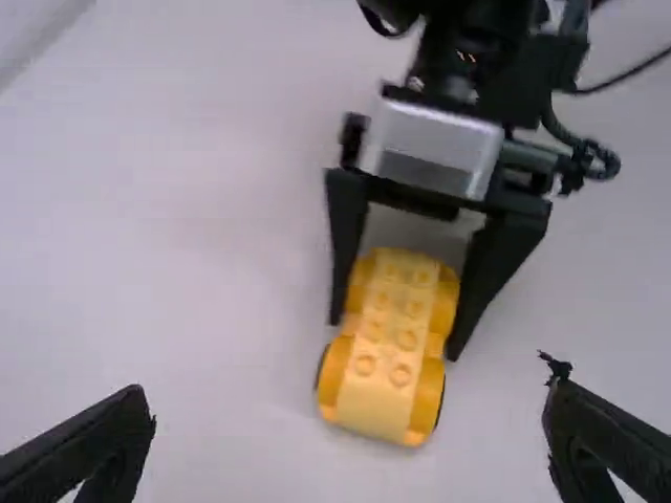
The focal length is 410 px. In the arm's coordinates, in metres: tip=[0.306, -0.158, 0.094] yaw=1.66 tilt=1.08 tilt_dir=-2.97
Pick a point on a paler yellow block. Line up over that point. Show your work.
Paler yellow block: pixel (381, 383)
Going straight down, the gripper lands at: (387, 477)
Gap right in the image ~ 0.002 m
Gap up in the image ~ 0.036 m
Image right, in the arm's axes = (cos(yaw), sin(yaw)) = (cos(1.66), sin(1.66)) = (-0.089, 0.996)
Image up, in the arm's axes = (-sin(yaw), cos(yaw)) = (-0.996, -0.089)
Move = gap right * image right + gap up * image up = 0.002 * (-0.089, 0.996) + 0.036 * (-0.996, -0.089) = (-0.036, -0.001) m
Target = tip + move = (0.306, -0.158) + (-0.036, -0.001) = (0.270, -0.159) m
Distance to move = sqrt((-0.036)**2 + (-0.001)**2) = 0.036 m
Lined up before moving (within 0.02 m)? 0.036 >= 0.02, so no
